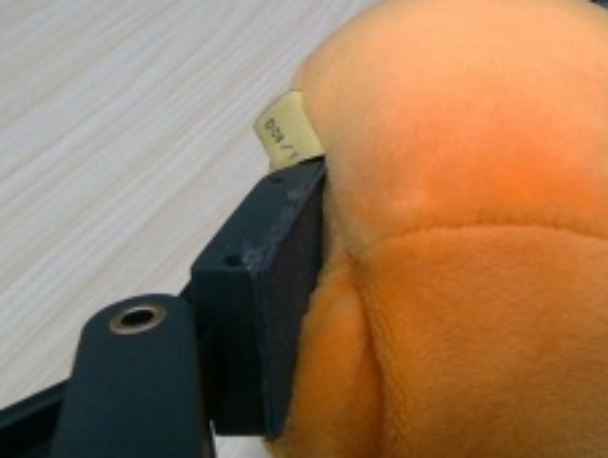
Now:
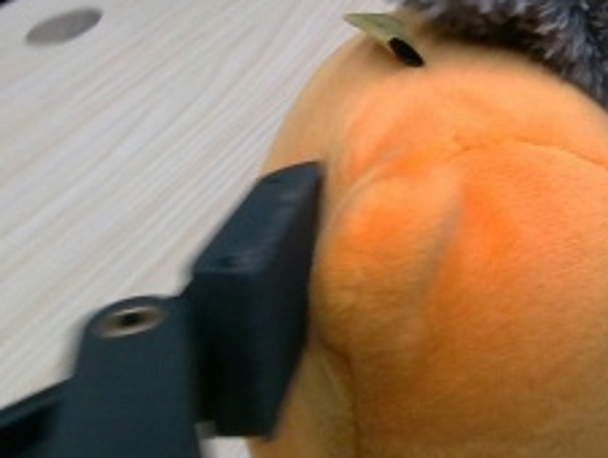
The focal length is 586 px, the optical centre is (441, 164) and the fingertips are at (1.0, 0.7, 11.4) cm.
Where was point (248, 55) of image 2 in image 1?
out of view
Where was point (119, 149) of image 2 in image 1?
[141, 79]
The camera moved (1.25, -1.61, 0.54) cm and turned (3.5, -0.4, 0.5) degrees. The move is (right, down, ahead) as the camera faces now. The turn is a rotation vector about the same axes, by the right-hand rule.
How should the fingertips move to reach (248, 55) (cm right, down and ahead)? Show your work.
In image 1: out of view, so can't triangulate
Depth by eye ≈ 34.1 cm
Right of the camera = (x - centre x) × depth / focal length = (248 - 441) × 34.1 / 586 = -11.2 cm
Down from the camera = (y - centre y) × depth / focal length = (55 - 164) × 34.1 / 586 = -6.3 cm
Offset = (right, down, depth) - fingertips = (-11.2, -6.3, 34.1) - (1.0, 0.7, 11.4) = (-12.2, -7.0, 22.7) cm
Would closing now pinch that exact spot? no
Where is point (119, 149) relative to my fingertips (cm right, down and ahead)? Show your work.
In image 1: (141, 79)
Lens distortion: small
With the camera's turn undone = (141, 79) rotated by (-3.5, 0.4, -0.5) degrees = (148, 118)
Disparity in y = 118 - 149 = -31 px
Pixels from centre = 118 - 164 = -46 px
Depth = (focal length × move down - pixels from centre × move ahead) / disparity = (586 × (-1.61) - (-46) × 0.54) / (-31) = (-943.46 - (-24.84)) / (-31) = -918.62 / (-31) = 29.6 cm
Right of the camera = (x - centre x) × depth / focal length = (119 - 441) × 29.6 / 586 = -16.3 cm
Down from the camera = (y - centre y) × depth / focal length = (149 - 164) × 29.6 / 586 = -0.8 cm
Offset = (right, down, depth) - fingertips = (-16.3, -0.8, 29.6) - (1.0, 0.7, 11.4) = (-17.3, -1.5, 18.2) cm
Would closing now pinch that exact spot? no
